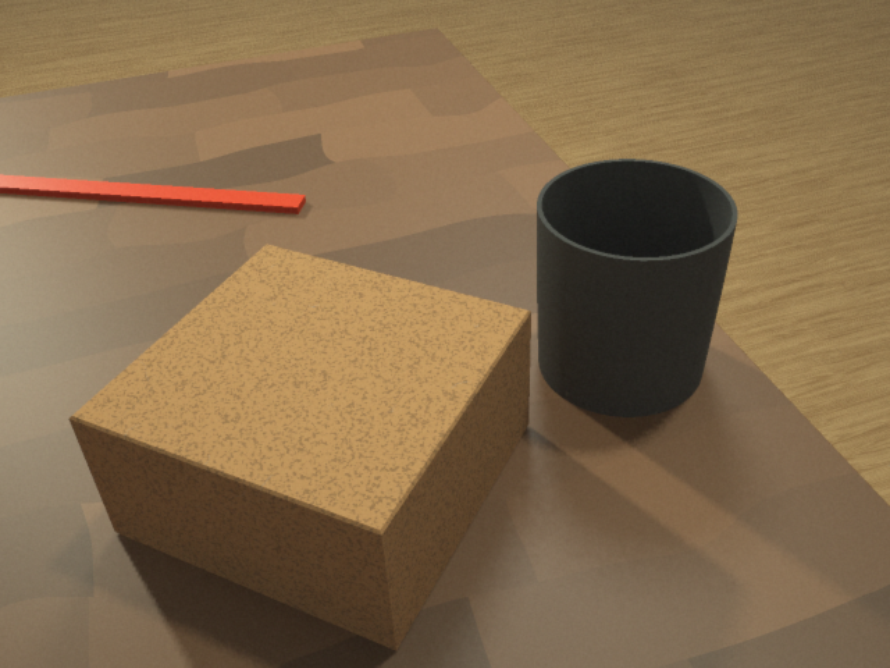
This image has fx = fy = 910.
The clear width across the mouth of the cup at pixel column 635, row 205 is 6.3 cm.
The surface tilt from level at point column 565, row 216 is 89 degrees.
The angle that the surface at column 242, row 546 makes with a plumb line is 0 degrees.
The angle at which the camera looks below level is 38 degrees.
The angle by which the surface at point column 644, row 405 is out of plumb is 2 degrees.
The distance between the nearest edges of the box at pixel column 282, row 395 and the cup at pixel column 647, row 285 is 1.7 cm.
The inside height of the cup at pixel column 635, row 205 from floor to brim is 6.4 cm.
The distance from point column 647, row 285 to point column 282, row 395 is 11.7 cm.
